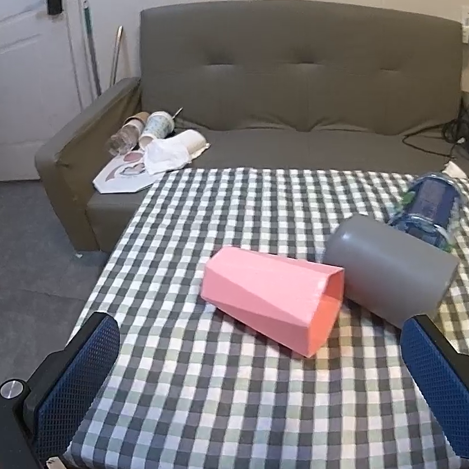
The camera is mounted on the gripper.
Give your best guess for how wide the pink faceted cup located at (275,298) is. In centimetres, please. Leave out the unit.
5.8
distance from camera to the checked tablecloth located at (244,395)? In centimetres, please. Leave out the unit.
21.5
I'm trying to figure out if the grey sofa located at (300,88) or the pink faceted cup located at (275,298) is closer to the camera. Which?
pink faceted cup
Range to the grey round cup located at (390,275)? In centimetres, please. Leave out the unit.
23.5
